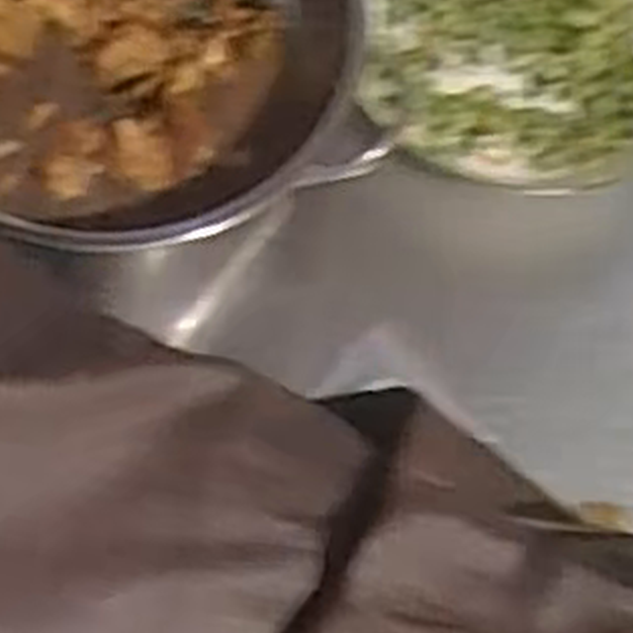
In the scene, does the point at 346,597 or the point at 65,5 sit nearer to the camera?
the point at 346,597

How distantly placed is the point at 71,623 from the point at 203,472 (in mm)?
46

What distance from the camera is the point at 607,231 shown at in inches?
28.03

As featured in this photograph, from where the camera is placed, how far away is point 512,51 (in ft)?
2.471

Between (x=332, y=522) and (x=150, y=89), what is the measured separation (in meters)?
0.442

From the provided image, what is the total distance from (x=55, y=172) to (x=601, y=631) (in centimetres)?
45.6

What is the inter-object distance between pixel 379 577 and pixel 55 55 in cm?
49.8

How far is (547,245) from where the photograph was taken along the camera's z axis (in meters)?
0.729

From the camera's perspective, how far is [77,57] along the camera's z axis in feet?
2.375

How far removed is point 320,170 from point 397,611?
0.373 metres

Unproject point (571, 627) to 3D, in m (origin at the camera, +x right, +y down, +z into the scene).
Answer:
(0.054, 0.066, 0.296)

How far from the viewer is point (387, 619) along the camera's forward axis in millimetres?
293

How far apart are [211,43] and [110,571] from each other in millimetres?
470

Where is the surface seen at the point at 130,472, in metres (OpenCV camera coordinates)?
(-0.043, 0.036, 0.307)

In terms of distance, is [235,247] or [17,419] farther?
[235,247]

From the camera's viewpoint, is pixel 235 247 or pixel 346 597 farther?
pixel 235 247

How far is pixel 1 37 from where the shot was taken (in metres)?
0.725

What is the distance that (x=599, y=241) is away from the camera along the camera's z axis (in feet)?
2.359

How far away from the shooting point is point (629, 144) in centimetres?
72.3

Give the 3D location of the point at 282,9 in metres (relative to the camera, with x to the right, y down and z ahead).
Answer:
(-0.020, -0.179, 0.759)

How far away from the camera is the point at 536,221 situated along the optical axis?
717mm
